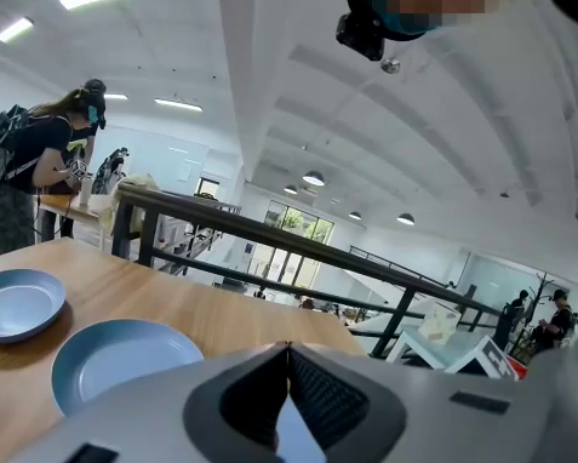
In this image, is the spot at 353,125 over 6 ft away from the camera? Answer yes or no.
Yes
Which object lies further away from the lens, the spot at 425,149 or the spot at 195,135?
The spot at 195,135
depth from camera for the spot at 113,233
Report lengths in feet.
1.9 ft
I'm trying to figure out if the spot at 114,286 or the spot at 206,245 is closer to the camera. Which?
The spot at 114,286
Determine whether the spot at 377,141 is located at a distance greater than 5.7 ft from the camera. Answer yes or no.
Yes
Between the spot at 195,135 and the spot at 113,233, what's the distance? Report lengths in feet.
15.8 ft
